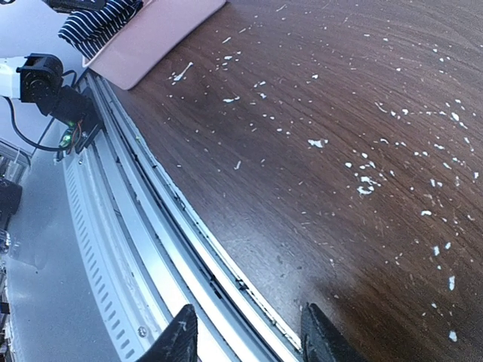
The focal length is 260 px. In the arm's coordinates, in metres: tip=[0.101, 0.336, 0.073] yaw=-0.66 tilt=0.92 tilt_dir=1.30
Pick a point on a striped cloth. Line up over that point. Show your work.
Striped cloth: at (87, 29)
Going straight down, the gripper lands at: (296, 304)
Gap right in the image: about -0.195 m
Gap up in the image: about 0.289 m
Image right, in the arm's axes = (cos(yaw), sin(yaw)) = (cos(-0.66), sin(-0.66)) = (0.790, -0.613)
Image up, in the arm's axes = (-sin(yaw), cos(yaw)) = (0.613, 0.790)
Move = gap right * image right + gap up * image up = -0.195 * (0.790, -0.613) + 0.289 * (0.613, 0.790) = (0.023, 0.348) m
Target = tip + move = (0.101, 0.336) + (0.023, 0.348) = (0.124, 0.684) m
Distance to move = sqrt(0.023^2 + 0.348^2) = 0.349 m
Lined up before moving (within 0.02 m)? 0.349 >= 0.02, so no
